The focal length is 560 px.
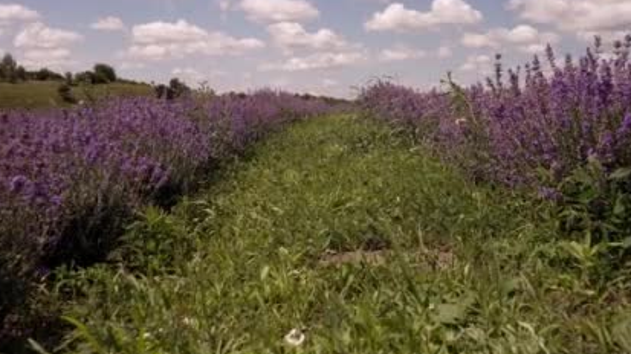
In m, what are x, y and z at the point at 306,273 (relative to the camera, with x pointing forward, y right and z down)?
(2.74, -0.04, 0.47)

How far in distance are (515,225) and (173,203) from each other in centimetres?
281

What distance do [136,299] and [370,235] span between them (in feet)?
4.30

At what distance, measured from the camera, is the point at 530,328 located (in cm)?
182

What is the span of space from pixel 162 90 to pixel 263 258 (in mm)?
5958

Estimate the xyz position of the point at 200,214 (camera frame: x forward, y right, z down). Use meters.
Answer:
(4.22, -0.85, 0.28)

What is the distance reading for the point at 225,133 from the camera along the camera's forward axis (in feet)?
23.3

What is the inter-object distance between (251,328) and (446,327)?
0.74 m

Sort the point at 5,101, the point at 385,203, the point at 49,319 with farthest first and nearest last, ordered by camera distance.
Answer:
the point at 5,101 → the point at 385,203 → the point at 49,319

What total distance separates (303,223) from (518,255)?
1.38 meters

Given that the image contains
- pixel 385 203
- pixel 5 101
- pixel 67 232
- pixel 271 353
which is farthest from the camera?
pixel 5 101

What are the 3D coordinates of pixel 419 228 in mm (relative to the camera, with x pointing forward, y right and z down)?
(2984, 558, 273)

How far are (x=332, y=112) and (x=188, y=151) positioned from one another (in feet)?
52.1

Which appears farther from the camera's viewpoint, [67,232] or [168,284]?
[67,232]

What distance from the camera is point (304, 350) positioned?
77.6 inches

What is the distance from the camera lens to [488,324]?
198 cm

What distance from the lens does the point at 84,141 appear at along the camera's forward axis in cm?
408

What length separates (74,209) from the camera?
10.6 feet

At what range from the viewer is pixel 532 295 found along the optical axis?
2126 millimetres

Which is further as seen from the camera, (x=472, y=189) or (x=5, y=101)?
(x=5, y=101)

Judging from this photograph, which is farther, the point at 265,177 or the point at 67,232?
the point at 265,177

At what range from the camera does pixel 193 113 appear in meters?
7.31

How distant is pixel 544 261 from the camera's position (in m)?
2.52
